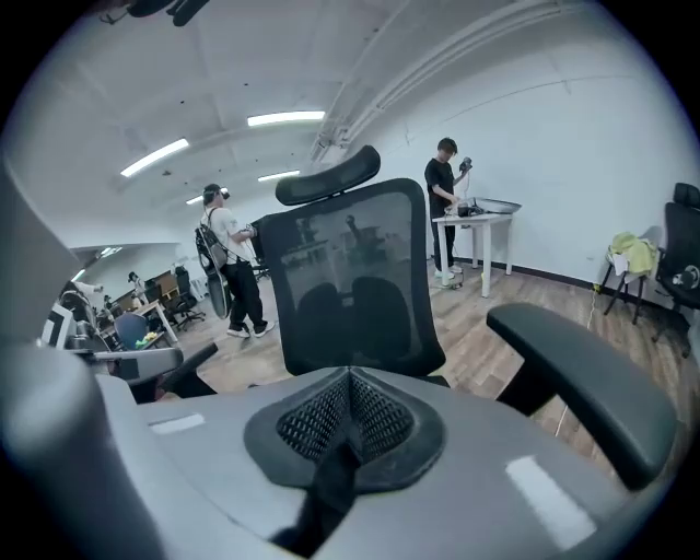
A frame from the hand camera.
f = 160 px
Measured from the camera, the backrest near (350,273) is 0.44 m away.
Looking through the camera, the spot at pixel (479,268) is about 1.95 m away.
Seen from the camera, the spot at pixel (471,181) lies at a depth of 1.69 m.
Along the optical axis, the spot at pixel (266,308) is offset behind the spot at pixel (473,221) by 1.23 m.
